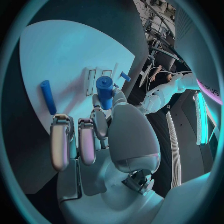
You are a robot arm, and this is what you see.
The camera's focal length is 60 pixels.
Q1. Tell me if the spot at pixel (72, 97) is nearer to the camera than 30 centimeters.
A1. Yes.

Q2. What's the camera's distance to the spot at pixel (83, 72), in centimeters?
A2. Roughly 11.5 centimeters.

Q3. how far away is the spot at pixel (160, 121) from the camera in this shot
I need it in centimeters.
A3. Roughly 180.7 centimeters.

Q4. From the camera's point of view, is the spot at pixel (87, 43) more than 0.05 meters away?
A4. Yes.

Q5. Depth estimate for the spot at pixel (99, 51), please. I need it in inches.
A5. Roughly 4.5 inches.

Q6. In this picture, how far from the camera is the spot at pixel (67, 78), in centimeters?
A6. Roughly 9.3 centimeters.

